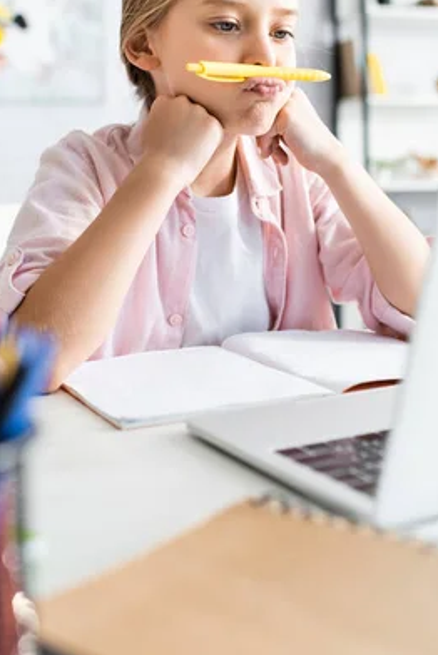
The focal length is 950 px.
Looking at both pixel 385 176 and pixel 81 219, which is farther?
pixel 385 176

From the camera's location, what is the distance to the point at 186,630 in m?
0.36

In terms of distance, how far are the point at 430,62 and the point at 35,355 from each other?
12.0 feet

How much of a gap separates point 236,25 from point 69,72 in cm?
219

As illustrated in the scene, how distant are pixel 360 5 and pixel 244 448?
3.09 m

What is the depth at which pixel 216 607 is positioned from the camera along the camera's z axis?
380 mm

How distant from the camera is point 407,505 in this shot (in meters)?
0.48

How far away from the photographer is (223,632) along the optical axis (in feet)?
1.19

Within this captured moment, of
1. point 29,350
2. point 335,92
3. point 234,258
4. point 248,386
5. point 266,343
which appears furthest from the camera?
point 335,92

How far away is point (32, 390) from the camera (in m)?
0.32

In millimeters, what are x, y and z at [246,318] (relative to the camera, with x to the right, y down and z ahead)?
(35, -12, 1198)

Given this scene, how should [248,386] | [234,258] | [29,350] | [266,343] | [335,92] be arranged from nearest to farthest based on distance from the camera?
[29,350], [248,386], [266,343], [234,258], [335,92]

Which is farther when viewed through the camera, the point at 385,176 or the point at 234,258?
the point at 385,176

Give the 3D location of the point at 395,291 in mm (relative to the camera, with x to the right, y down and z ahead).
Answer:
(206, -42, 1100)

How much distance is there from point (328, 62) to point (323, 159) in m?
2.51

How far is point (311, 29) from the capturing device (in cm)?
345

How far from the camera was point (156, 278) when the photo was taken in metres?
1.17

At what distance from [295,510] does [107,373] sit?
0.42 meters

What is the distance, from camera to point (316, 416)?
674mm

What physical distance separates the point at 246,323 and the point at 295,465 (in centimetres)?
63

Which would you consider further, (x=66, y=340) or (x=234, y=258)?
(x=234, y=258)

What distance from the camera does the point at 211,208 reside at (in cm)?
122

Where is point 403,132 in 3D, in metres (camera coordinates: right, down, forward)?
(0.73, -0.77, 3.70)
